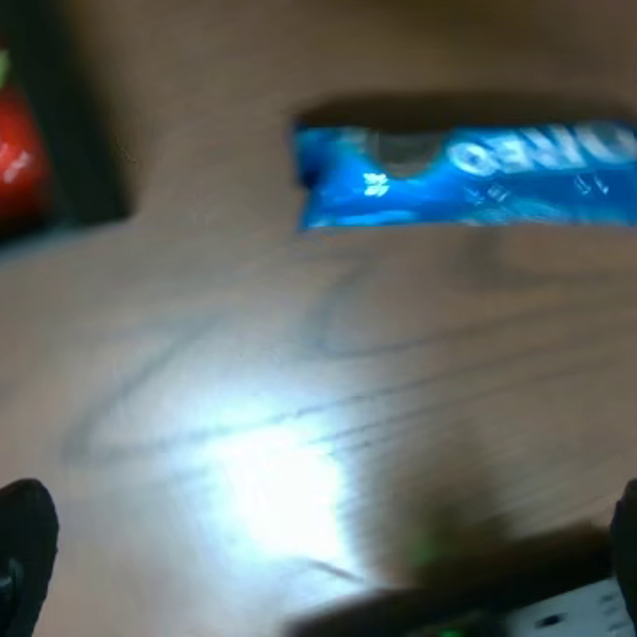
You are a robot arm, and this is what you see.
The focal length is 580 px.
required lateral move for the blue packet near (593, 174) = right
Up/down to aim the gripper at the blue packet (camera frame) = up
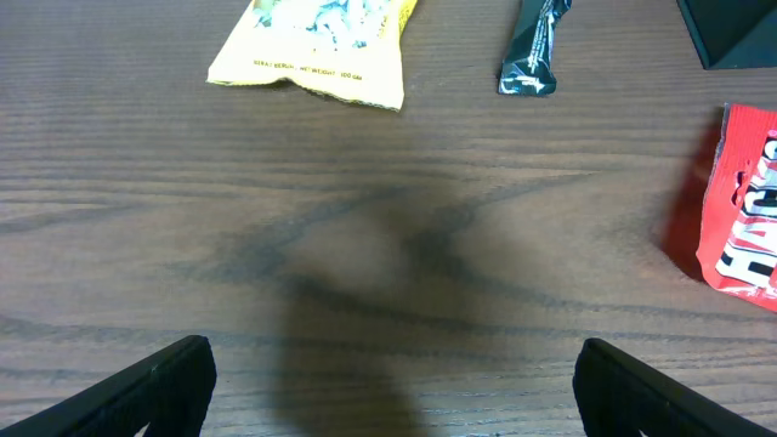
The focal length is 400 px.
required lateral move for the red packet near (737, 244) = right
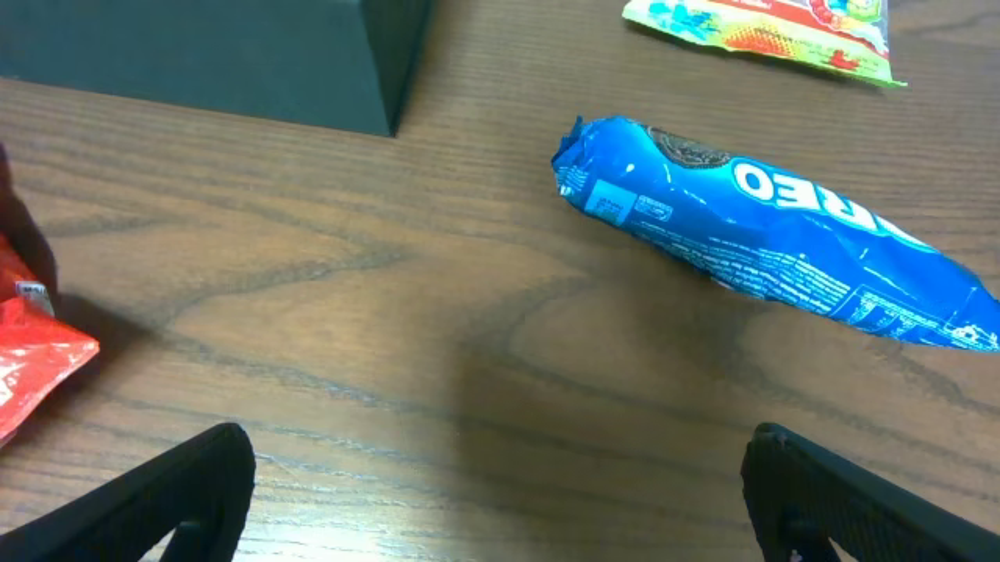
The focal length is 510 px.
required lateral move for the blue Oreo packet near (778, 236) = right
